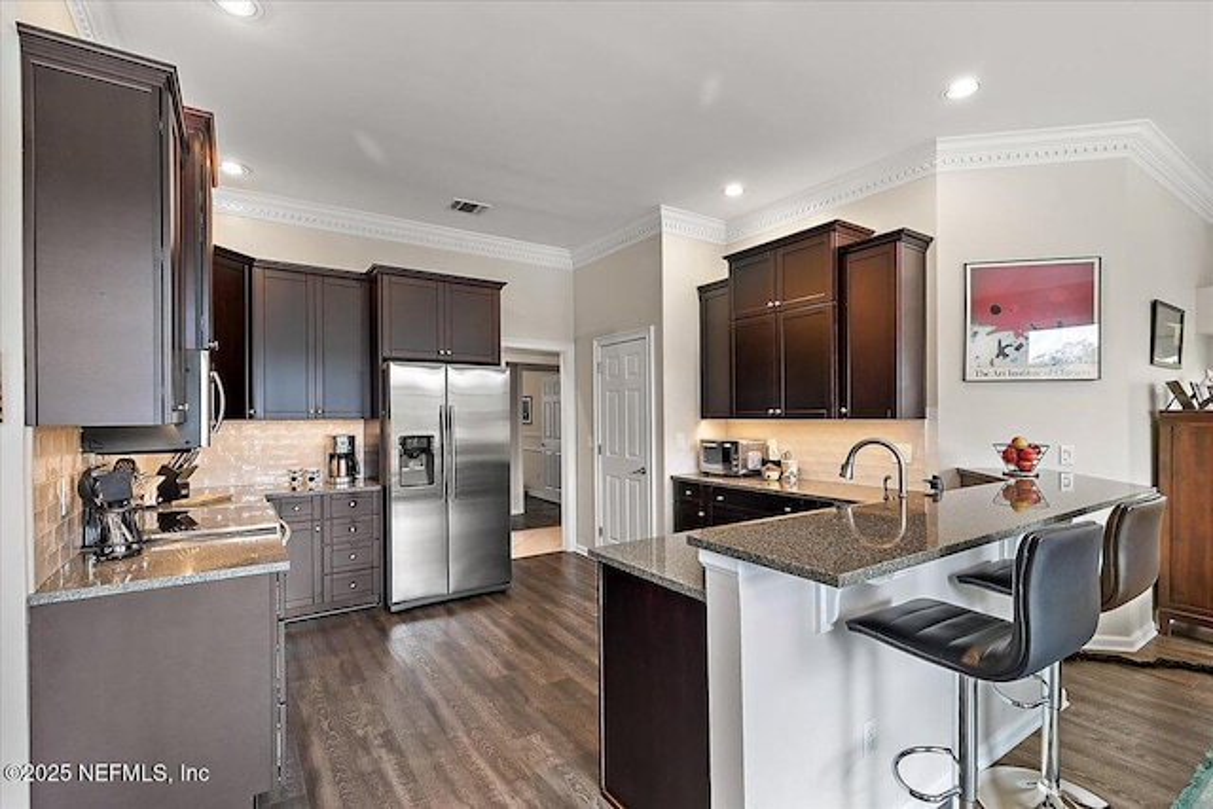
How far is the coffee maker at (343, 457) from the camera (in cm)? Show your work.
Edges: (344, 434), (343, 486)
True span ≈ 39.8 cm
Span in the image = √((344 - 343)² + (486 - 434)²) = 52 px
Focal length ≈ 600 px
Distance from the camera = focal length · true span / span in the image = 600 · 39.8 / 52 = 459.2 cm
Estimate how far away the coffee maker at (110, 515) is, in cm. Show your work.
Edges: (102, 465), (113, 559)
True span ≈ 34.7 cm
Span in the image = √((113 - 102)² + (559 - 465)²) = 95 px
Distance from the camera = focal length · true span / span in the image = 600 · 34.7 / 95 = 219.2 cm
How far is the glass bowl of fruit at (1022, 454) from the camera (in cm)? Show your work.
Edges: (993, 447), (1050, 447)
True span ≈ 27.1 cm
Span in the image = 1050 - 993 = 57 px
Distance from the camera = focal length · true span / span in the image = 600 · 27.1 / 57 = 285.3 cm
